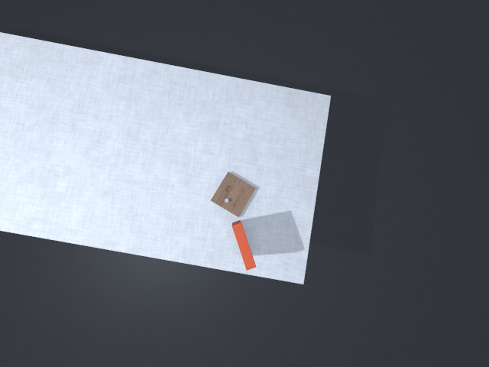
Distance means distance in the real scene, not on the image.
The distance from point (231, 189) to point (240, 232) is 21.7 cm.
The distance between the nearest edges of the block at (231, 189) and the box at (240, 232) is 1.0 cm.
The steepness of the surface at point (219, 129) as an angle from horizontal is 0 deg.
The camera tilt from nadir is 7 deg.
